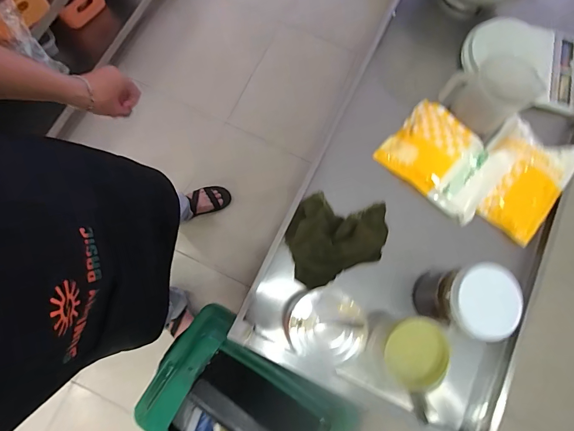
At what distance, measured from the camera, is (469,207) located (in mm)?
575

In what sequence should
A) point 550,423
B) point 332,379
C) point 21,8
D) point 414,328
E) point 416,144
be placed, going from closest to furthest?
point 414,328
point 332,379
point 416,144
point 21,8
point 550,423

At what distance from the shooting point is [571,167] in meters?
0.583

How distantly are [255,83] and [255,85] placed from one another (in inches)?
0.51

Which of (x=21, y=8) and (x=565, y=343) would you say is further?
(x=565, y=343)

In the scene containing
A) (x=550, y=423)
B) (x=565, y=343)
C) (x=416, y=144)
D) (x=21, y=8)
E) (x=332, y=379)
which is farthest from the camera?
(x=565, y=343)

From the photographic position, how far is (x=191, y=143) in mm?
1610

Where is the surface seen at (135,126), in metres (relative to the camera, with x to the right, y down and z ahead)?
(-0.671, -0.394, 1.552)

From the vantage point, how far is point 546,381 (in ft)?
4.637

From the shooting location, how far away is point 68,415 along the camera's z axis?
1.288 meters

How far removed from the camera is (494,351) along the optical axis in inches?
22.52

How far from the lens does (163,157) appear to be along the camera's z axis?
5.170ft

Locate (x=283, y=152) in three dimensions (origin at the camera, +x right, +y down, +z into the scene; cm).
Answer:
(-1.6, -28.4, 158.7)

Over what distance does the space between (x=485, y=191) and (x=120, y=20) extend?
1.556m

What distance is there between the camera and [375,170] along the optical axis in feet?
3.694

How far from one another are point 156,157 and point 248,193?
446 mm

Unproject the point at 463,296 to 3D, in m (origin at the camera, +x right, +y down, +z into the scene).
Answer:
(0.223, 0.103, 0.442)

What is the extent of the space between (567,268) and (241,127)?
161.8 cm

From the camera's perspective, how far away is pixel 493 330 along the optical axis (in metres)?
0.430

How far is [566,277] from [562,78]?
4.311 ft

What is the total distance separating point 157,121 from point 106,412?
120.5 cm

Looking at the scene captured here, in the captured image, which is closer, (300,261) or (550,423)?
(300,261)

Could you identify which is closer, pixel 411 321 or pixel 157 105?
pixel 411 321
